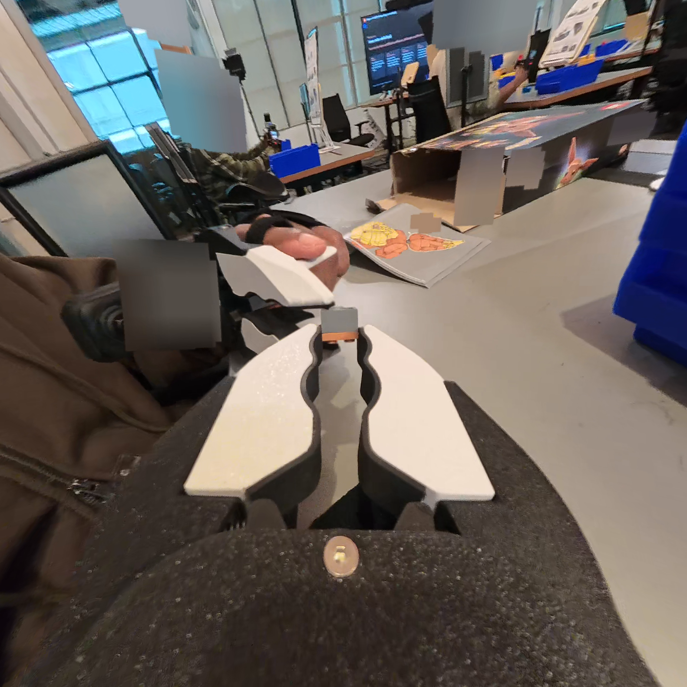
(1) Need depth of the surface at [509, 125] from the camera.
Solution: 20.8 inches.
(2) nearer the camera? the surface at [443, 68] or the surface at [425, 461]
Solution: The surface at [425, 461].
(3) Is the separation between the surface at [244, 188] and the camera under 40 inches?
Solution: Yes.
